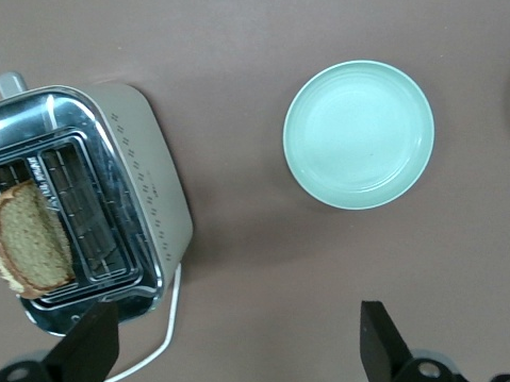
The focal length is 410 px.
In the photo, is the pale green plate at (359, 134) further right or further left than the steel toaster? Right
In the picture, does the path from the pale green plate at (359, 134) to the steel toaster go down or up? Down
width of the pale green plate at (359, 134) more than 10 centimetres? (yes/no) Yes
